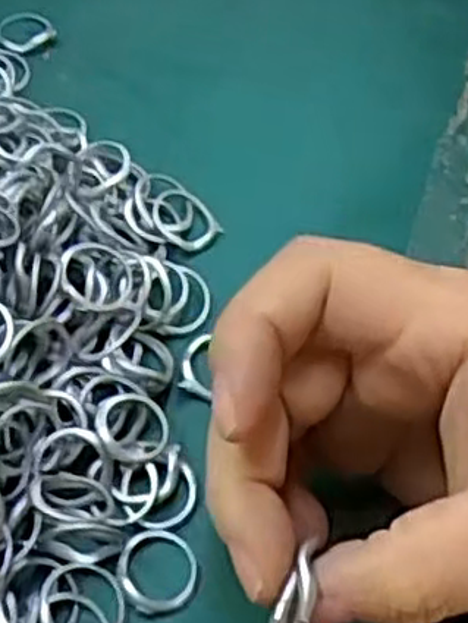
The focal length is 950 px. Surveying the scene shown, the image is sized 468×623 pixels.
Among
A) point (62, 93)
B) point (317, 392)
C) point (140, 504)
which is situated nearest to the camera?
point (317, 392)

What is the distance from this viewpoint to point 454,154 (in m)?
0.33

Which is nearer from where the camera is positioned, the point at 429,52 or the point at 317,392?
the point at 317,392

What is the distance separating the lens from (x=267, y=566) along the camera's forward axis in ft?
0.65

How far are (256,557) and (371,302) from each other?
0.06m

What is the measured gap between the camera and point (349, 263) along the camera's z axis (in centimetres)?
19.8

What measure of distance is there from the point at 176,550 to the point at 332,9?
0.780 feet

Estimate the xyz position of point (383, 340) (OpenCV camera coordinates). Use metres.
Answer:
(0.030, 0.006, 0.197)

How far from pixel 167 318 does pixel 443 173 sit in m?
0.11

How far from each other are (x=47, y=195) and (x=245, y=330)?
12.3 cm

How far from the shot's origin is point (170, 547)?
9.92 inches

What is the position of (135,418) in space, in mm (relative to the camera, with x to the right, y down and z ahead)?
(-27, 30, 265)

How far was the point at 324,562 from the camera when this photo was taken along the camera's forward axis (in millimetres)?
201

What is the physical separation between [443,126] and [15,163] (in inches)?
6.00

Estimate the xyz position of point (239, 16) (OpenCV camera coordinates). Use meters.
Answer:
(0.002, -0.121, 0.383)

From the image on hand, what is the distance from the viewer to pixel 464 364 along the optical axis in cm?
19.9

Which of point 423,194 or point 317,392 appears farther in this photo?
point 423,194

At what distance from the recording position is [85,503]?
25.3cm

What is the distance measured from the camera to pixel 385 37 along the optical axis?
0.37m

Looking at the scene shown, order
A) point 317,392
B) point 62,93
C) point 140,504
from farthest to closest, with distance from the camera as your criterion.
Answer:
point 62,93
point 140,504
point 317,392

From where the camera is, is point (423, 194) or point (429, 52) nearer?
point (423, 194)

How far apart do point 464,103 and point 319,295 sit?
18.1 centimetres

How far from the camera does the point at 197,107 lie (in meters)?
0.34
